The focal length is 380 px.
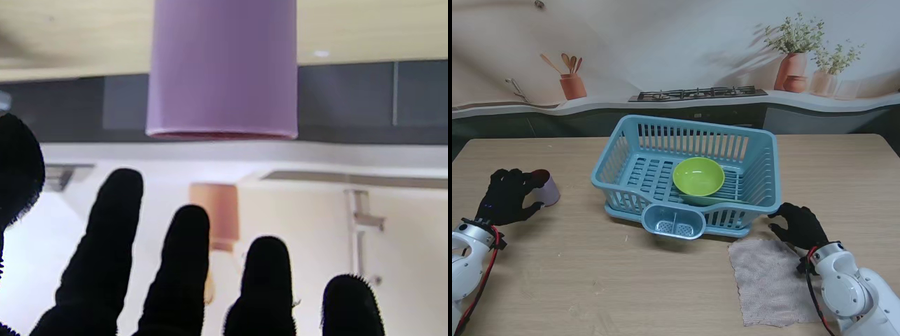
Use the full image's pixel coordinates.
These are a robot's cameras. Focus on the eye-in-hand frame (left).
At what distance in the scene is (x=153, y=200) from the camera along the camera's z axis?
1.731 feet

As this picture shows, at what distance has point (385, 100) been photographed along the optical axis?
1.519 ft

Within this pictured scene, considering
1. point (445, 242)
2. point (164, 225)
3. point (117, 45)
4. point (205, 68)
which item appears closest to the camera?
point (205, 68)

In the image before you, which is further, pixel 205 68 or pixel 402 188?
pixel 402 188

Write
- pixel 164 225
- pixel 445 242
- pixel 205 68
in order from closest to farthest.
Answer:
pixel 205 68 < pixel 445 242 < pixel 164 225

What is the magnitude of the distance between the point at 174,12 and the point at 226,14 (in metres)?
0.022

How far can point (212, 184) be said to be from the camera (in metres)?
0.509

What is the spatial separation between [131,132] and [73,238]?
0.184 m

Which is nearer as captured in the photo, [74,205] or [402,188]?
[402,188]

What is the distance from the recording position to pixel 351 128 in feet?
1.547

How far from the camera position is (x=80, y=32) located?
32.5 cm

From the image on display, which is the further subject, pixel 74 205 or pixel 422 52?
pixel 74 205

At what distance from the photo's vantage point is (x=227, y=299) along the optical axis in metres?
0.500

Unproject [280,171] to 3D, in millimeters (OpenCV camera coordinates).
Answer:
(64, 4, 476)

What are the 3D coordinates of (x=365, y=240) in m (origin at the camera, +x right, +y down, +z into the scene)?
(0.151, 0.080, 0.454)

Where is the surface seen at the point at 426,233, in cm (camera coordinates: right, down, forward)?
(21.3, 7.0, 45.5)

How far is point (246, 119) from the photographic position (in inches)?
5.76

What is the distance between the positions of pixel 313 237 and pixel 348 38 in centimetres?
22.1

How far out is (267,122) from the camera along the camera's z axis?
0.492ft

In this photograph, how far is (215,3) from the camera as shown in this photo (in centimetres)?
14.8

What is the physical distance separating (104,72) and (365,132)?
0.329 metres

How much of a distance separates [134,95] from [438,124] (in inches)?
14.46

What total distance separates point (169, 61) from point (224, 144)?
0.350 meters
